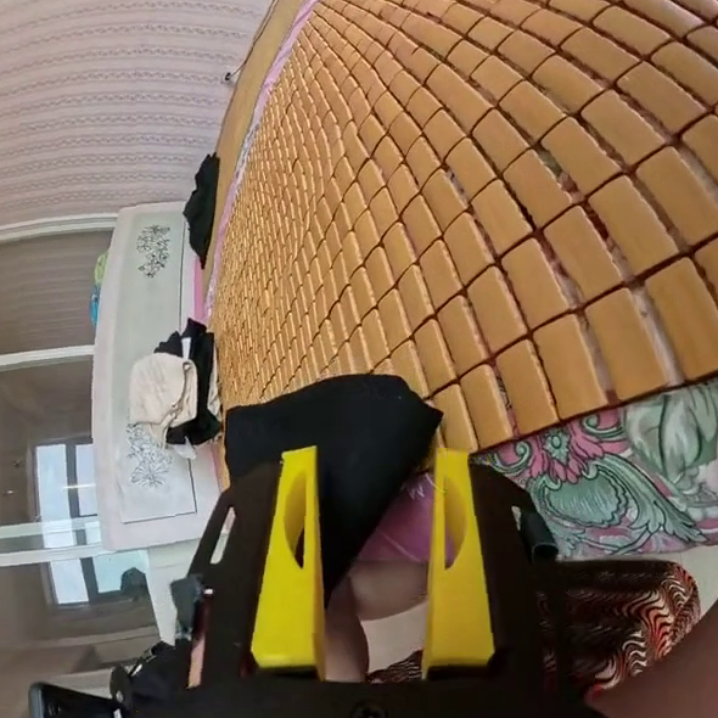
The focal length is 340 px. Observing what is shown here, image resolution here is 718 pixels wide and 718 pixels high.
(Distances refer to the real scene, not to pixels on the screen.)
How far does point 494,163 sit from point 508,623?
172mm

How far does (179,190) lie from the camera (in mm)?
1640

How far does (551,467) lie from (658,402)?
0.157 feet

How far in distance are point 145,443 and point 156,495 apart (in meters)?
0.202

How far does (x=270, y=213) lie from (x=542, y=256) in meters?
0.459

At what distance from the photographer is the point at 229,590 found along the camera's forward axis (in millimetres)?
60

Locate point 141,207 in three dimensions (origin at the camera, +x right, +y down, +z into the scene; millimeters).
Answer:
(-1131, -869, 1584)

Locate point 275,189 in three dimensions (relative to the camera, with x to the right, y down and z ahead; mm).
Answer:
(-119, -252, 477)

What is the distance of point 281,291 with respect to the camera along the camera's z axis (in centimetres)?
42.1

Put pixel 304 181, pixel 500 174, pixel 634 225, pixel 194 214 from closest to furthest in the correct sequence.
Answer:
1. pixel 634 225
2. pixel 500 174
3. pixel 304 181
4. pixel 194 214

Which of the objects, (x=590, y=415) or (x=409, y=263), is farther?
(x=409, y=263)

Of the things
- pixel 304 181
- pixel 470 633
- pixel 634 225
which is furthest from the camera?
pixel 304 181

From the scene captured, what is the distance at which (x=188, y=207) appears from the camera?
145.9 centimetres

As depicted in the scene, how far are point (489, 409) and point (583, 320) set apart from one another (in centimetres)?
5.3

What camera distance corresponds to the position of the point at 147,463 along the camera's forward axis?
1.098 m

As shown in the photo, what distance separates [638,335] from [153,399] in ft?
3.112

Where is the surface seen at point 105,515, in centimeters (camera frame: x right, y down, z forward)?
(-94.3, 50.2, 96.3)

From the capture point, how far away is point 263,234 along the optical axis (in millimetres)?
523

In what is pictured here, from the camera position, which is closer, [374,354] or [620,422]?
[620,422]

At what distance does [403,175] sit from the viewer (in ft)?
0.662

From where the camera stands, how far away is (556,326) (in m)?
0.114

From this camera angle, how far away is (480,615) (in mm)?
53

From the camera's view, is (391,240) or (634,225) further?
(391,240)
